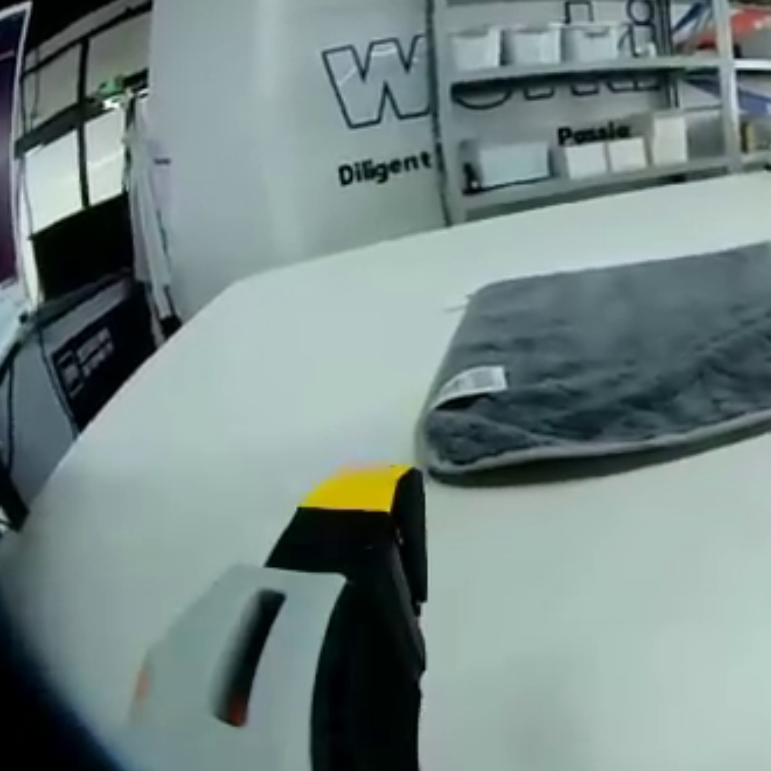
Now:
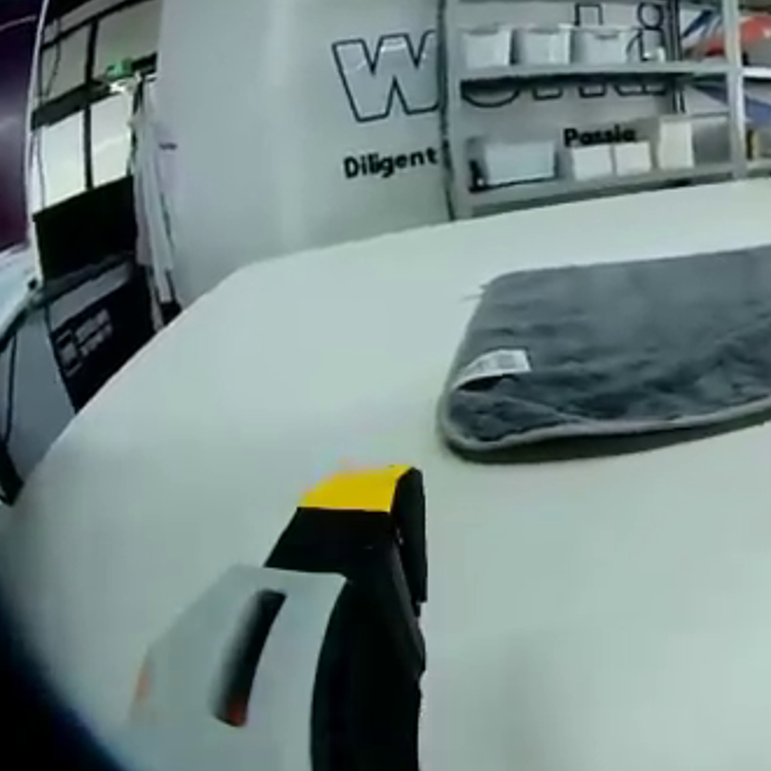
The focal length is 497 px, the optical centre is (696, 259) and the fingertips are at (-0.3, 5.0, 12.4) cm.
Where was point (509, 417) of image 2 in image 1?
[484, 439]
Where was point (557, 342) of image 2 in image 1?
[536, 356]
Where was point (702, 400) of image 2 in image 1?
[679, 418]
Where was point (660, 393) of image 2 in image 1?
[637, 411]
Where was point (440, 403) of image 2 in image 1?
[418, 424]
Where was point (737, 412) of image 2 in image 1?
[715, 430]
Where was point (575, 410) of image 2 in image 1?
[549, 430]
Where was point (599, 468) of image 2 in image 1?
[582, 487]
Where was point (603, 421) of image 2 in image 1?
[578, 442]
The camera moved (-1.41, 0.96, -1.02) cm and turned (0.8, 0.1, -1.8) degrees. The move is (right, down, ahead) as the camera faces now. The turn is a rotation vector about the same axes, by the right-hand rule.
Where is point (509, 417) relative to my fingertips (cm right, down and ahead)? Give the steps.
Same point in image 1: (484, 439)
Lens distortion: too large to triangulate
Depth ~ 22.9 cm
Right of the camera ~ -9.4 cm
Down from the camera ~ 8.0 cm
From the fingertips = (right, down, depth) - fingertips = (-9.4, 8.0, 22.9) - (-0.3, 5.0, 12.4) = (-9.1, 3.0, 10.5) cm
If I closed now, would that point be between the fingertips? no
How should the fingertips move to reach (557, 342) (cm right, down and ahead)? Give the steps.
Same point in image 1: (536, 356)
Lens distortion: too large to triangulate
Depth ~ 33.5 cm
Right of the camera ~ -9.7 cm
Down from the camera ~ 5.8 cm
From the fingertips = (right, down, depth) - fingertips = (-9.7, 5.8, 33.5) - (-0.3, 5.0, 12.4) = (-9.4, 0.8, 21.1) cm
If I closed now, would that point be between the fingertips? no
